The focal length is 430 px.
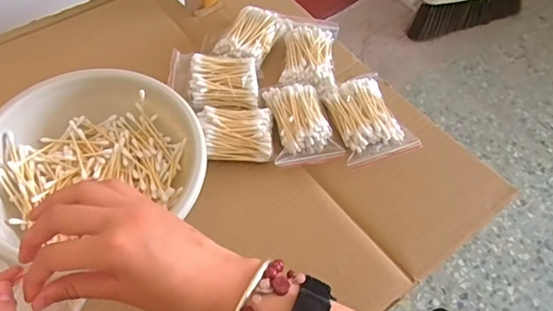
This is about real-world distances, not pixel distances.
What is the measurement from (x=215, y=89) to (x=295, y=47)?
10.8 cm

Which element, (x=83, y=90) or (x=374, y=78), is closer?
(x=83, y=90)

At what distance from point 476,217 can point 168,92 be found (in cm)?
31.9

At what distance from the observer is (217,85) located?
0.466 metres

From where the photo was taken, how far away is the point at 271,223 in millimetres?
413

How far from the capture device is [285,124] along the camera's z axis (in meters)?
0.448

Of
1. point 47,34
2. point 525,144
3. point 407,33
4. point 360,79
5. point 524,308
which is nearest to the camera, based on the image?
point 360,79

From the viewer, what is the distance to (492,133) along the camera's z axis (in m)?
1.036

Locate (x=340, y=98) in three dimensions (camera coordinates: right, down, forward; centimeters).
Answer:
(6.9, -6.1, 46.5)

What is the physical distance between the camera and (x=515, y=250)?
0.888m

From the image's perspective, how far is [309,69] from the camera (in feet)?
1.571

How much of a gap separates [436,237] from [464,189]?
62 mm

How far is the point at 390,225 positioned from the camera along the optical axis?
41.2 centimetres

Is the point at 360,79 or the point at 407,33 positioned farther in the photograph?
the point at 407,33

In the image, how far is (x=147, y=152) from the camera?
414mm

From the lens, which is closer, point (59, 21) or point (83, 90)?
point (83, 90)

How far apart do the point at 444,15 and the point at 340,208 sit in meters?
0.935

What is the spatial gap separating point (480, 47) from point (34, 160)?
1144 millimetres

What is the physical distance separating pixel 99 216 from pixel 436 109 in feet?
3.198

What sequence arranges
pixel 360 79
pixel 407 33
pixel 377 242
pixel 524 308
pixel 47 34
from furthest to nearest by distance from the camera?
pixel 407 33, pixel 524 308, pixel 47 34, pixel 360 79, pixel 377 242

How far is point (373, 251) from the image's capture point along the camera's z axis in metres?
0.399

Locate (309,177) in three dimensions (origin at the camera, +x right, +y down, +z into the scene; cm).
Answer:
(3.4, 2.3, 44.4)

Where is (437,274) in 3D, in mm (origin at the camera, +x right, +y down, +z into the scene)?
(319, 235, 848)
